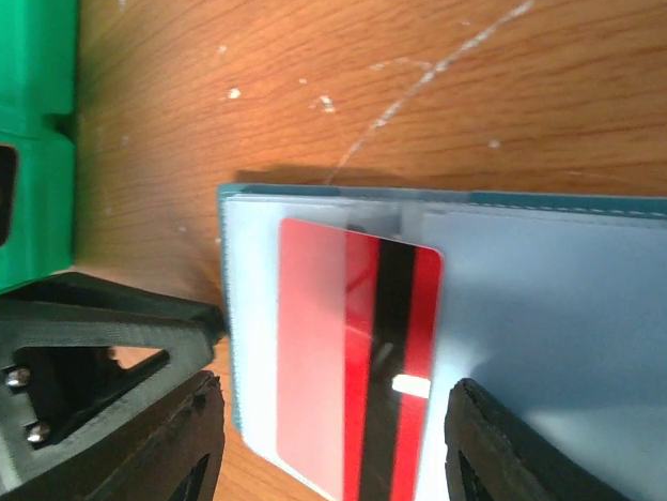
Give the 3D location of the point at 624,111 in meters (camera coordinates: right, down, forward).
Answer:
(0.055, -0.026, 0.078)

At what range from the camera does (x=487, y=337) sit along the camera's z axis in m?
0.091

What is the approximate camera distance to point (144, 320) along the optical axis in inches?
6.02

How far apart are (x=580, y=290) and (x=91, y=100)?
0.280 m

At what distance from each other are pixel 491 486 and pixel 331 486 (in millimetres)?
73

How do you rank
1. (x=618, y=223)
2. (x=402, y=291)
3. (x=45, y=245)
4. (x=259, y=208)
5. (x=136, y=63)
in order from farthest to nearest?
(x=45, y=245) > (x=136, y=63) > (x=259, y=208) > (x=402, y=291) > (x=618, y=223)

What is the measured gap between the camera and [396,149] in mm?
113

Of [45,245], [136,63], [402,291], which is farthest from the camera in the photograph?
[45,245]

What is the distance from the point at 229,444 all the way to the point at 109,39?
8.69 inches

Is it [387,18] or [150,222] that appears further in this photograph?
[150,222]

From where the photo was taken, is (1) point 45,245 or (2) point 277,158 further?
(1) point 45,245

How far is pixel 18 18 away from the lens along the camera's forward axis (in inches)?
8.36

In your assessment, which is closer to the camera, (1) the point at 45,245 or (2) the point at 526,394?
(2) the point at 526,394

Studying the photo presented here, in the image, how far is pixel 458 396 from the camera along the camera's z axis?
0.087 m

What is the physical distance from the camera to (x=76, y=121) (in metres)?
0.275

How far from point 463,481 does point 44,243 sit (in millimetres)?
298

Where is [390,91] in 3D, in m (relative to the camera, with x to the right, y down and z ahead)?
(0.015, -0.043, 0.112)

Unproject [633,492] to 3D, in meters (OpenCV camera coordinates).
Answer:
(0.056, 0.045, 0.077)

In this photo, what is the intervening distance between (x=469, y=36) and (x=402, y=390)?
0.086 m

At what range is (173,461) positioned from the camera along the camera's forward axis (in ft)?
0.228

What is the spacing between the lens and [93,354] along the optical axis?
17.8 cm

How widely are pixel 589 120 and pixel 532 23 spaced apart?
0.024 meters

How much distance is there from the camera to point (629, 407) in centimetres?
7.6
